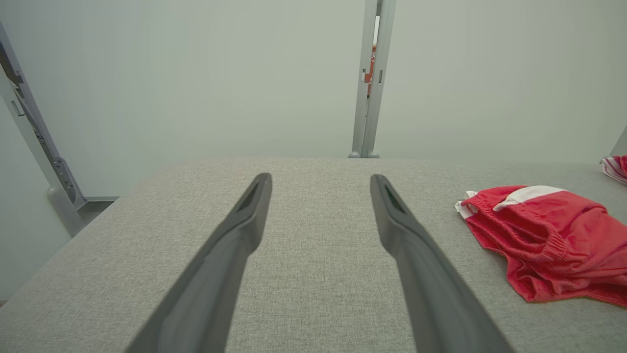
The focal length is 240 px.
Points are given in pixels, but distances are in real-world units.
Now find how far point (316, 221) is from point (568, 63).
0.953 metres
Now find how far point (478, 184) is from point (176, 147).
0.815 metres
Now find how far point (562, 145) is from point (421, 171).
0.814 metres
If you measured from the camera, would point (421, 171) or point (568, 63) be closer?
Point (421, 171)
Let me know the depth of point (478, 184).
0.382 metres
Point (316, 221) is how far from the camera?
0.298 metres
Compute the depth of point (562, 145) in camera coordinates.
0.819 metres
